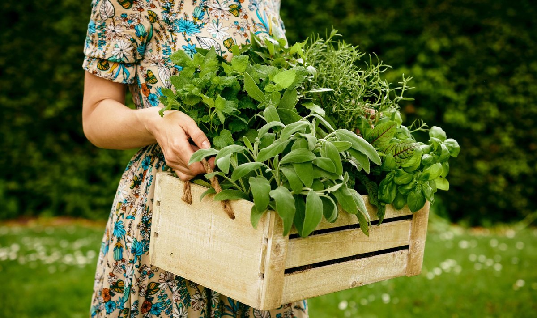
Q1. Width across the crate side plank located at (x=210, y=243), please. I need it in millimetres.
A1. That'd be about 233 mm.

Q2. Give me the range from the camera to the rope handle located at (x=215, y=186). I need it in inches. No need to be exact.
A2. About 51 in.

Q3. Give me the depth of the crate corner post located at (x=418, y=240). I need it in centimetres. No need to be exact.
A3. The crate corner post located at (x=418, y=240) sits about 150 cm away.

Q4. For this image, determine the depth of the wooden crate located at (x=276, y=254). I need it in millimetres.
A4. About 1239 mm from the camera.

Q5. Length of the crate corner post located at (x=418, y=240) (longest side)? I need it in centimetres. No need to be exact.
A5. My estimate is 15 cm.

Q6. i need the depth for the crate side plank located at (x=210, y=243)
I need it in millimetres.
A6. Around 1329 mm.

